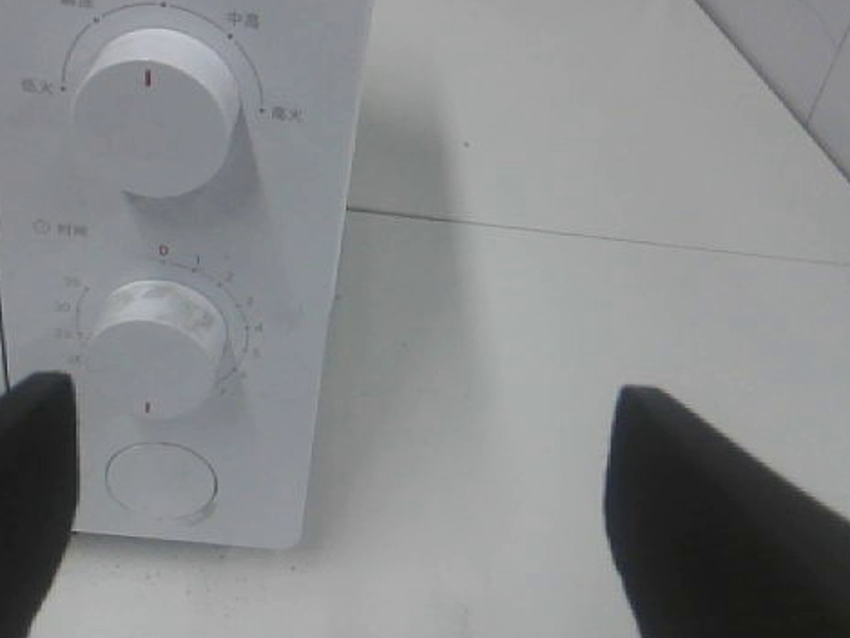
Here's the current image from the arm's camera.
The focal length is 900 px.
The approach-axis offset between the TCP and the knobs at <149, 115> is 0.099 meters.
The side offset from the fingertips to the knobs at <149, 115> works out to 0.044 meters left.
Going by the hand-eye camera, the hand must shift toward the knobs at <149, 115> up.
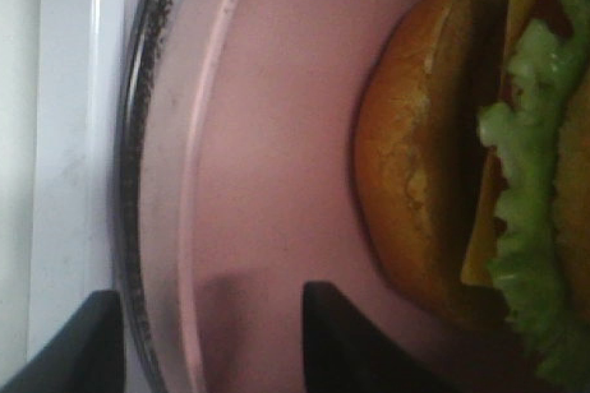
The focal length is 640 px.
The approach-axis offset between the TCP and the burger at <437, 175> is 0.046 meters.
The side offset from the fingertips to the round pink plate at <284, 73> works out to 0.020 meters right.
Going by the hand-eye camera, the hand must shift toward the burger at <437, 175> up.
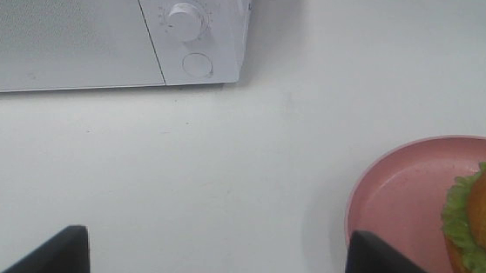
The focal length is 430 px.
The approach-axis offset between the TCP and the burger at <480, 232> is 0.141 meters.
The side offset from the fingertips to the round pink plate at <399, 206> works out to 0.160 meters right.
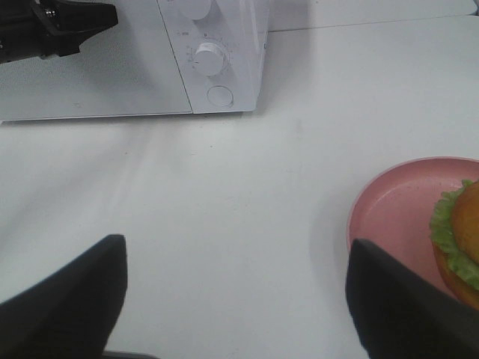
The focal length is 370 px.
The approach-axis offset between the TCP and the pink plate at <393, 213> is 0.237 meters.
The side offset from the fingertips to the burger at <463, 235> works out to 0.171 meters right.
